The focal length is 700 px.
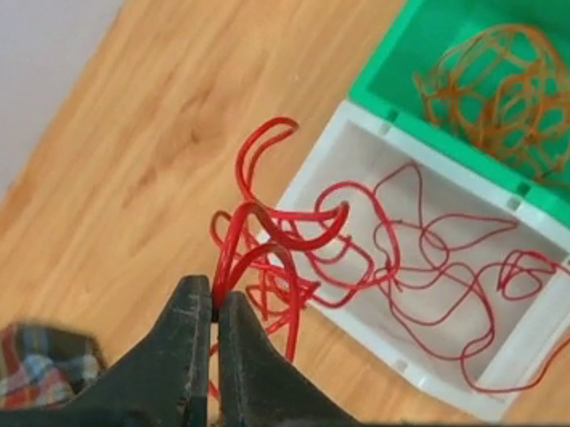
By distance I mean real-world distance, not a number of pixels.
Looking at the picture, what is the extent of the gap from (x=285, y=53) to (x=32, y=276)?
1.032 ft

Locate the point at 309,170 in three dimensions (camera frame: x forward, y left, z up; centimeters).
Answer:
(45.2, -1.4, 2.7)

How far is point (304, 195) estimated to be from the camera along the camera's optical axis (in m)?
0.460

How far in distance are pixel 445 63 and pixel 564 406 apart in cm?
23.9

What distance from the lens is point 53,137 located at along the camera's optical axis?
65.6 centimetres

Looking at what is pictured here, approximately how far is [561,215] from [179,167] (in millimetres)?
314

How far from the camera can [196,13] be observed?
0.606 metres

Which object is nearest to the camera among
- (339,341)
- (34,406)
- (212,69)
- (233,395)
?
(233,395)

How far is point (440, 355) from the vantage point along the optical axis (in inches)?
18.21

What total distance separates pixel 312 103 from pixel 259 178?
73 mm

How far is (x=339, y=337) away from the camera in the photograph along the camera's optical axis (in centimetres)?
51.0

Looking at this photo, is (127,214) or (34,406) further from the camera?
(127,214)

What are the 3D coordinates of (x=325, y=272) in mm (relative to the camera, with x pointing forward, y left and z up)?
(516, -28, -43)

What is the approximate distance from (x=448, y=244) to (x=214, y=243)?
187 millimetres

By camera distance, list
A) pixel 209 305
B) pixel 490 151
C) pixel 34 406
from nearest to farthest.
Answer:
1. pixel 209 305
2. pixel 490 151
3. pixel 34 406

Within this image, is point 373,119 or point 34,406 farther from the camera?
point 34,406

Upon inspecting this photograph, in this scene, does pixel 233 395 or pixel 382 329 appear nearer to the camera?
pixel 233 395

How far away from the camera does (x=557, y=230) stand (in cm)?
39.7

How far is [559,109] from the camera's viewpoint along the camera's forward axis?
1.528 feet

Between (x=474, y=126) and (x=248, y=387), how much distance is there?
42.3 cm

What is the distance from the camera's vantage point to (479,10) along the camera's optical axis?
0.496m

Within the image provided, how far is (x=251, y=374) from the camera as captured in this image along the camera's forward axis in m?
0.094

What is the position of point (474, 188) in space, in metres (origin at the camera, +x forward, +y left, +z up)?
(0.409, -0.107, 0.014)
